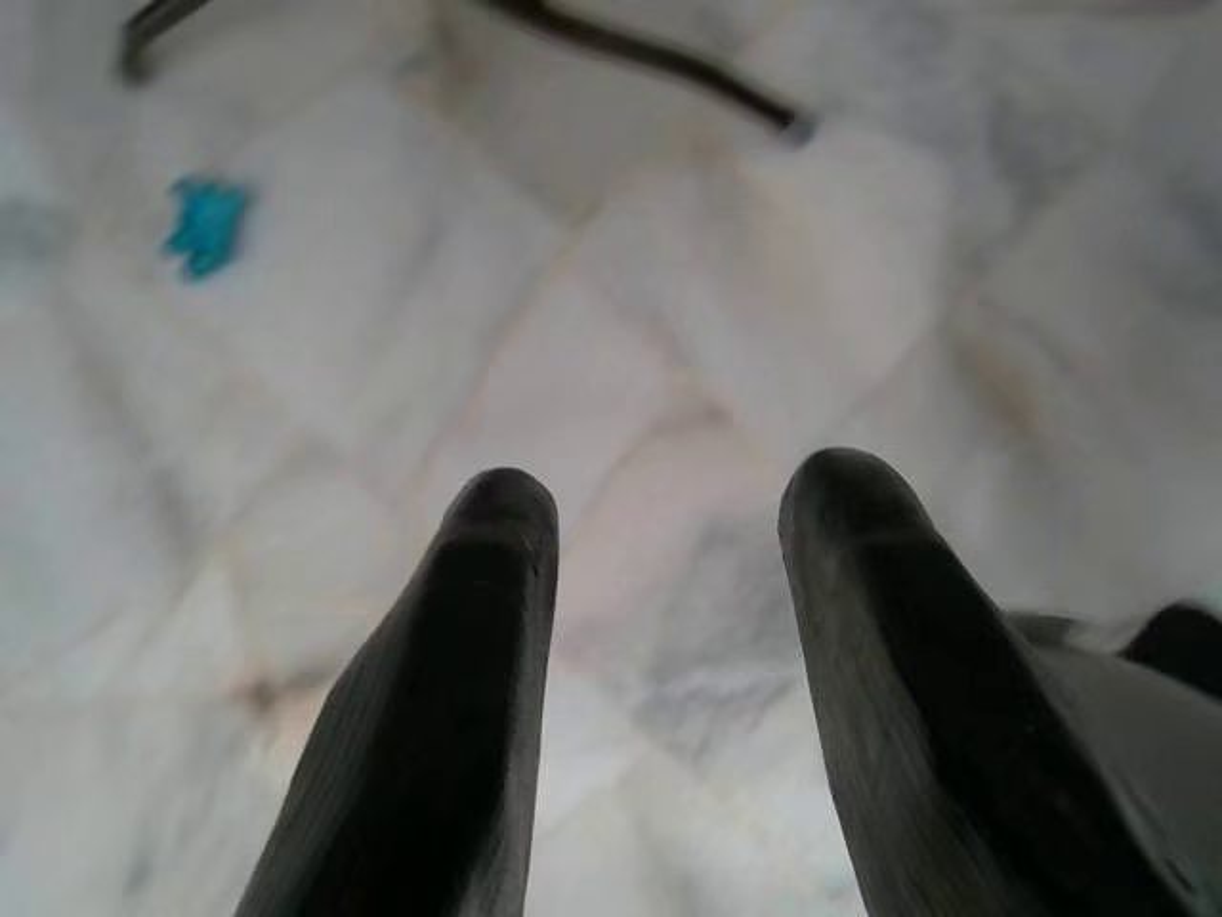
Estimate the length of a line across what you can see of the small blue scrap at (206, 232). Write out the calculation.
True size ≈ 10.5 cm
Edge pixels: (201, 277), (213, 179)
Apparent size = sqrt((213 - 201)^2 + (277 - 179)^2) = 99 px
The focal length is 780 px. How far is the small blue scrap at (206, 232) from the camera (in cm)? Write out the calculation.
Distance from the camera = focal length * true size / apparent size = 780 * 10.5 / 99 = 82.7 cm
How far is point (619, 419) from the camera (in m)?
0.671
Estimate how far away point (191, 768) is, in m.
0.766
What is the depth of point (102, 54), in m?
0.830
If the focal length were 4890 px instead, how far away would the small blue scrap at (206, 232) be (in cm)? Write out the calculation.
Distance from the camera = focal length * true size / apparent size = 4890 * 10.5 / 99 = 518.6 cm
